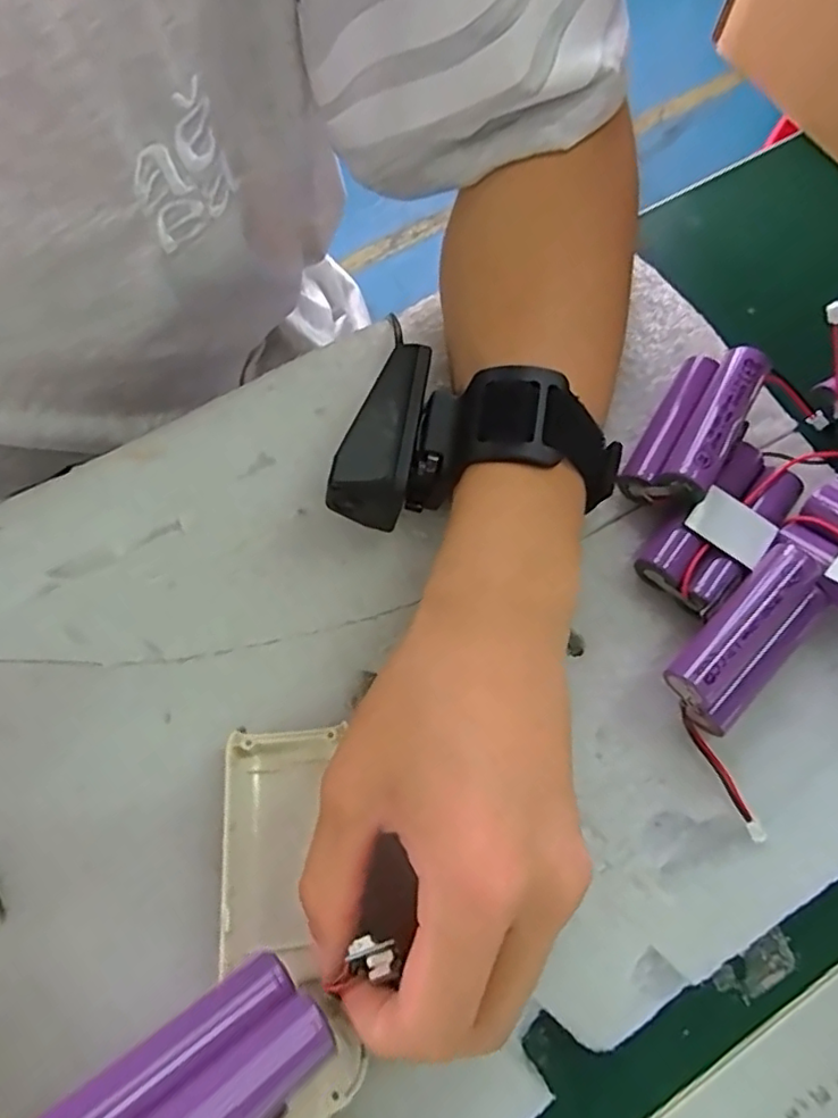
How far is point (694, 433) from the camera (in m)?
0.247
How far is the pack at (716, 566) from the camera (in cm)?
25.3
